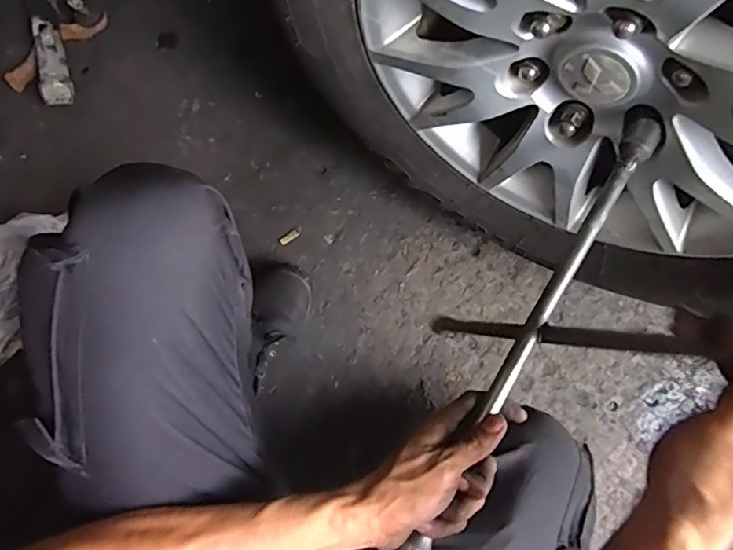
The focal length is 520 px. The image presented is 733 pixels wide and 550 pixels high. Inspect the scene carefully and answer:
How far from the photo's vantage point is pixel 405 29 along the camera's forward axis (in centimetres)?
55.3

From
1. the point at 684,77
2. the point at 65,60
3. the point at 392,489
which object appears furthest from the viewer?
the point at 65,60

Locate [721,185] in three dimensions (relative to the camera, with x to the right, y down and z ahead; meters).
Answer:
(0.319, -0.081, 0.483)

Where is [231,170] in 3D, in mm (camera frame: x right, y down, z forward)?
(-230, -178, 874)

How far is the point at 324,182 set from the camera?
885mm

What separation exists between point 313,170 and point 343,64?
301 mm

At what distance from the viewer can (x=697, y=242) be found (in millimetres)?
573

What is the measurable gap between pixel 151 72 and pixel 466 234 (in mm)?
622

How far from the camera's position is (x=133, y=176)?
362 millimetres

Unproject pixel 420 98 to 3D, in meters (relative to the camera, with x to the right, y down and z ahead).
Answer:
(0.064, -0.211, 0.627)

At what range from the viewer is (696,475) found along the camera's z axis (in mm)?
264

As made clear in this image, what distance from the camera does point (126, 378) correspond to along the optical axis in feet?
1.167

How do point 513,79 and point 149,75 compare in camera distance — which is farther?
point 149,75

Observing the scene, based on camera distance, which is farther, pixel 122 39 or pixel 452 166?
pixel 122 39

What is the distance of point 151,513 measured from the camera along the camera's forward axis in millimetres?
388

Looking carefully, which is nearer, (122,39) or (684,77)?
(684,77)

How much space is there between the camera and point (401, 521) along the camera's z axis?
0.386 m

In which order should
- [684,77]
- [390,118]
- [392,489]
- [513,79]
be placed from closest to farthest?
1. [392,489]
2. [684,77]
3. [513,79]
4. [390,118]

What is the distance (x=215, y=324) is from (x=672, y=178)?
44.1 centimetres

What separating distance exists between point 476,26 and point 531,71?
8.9 cm

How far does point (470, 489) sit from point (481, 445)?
0.113 ft

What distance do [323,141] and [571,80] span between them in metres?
0.491

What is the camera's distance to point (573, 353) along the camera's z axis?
0.852 m
